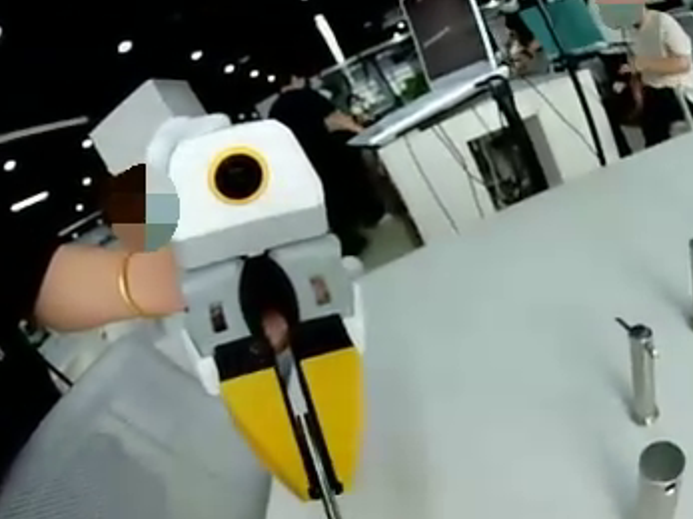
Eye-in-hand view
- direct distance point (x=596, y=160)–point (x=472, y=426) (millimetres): 2091
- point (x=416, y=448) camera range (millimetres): 267
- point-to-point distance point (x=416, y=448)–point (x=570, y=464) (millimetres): 110
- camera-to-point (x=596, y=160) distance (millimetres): 1858
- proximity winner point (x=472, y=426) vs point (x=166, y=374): point (x=472, y=426)
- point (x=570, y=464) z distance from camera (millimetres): 194
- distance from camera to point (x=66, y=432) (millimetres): 239
